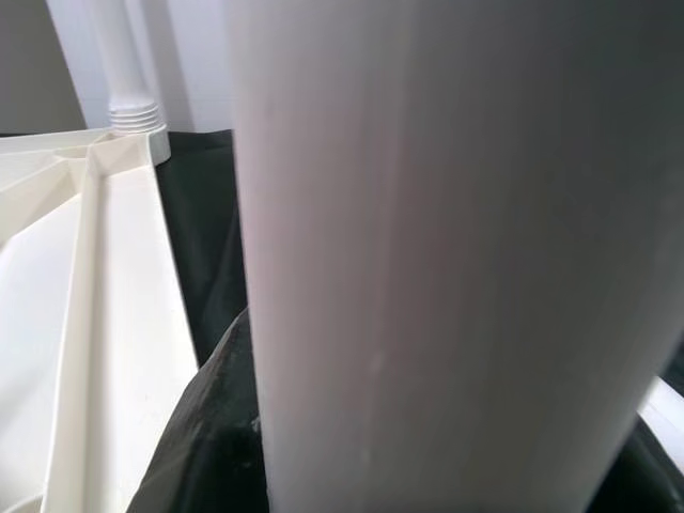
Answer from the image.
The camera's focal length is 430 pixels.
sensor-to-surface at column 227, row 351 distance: 0.069 meters
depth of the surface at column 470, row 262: 0.049 meters
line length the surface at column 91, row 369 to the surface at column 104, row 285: 0.066 meters
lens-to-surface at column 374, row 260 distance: 0.052 meters
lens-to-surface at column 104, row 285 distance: 0.247 meters
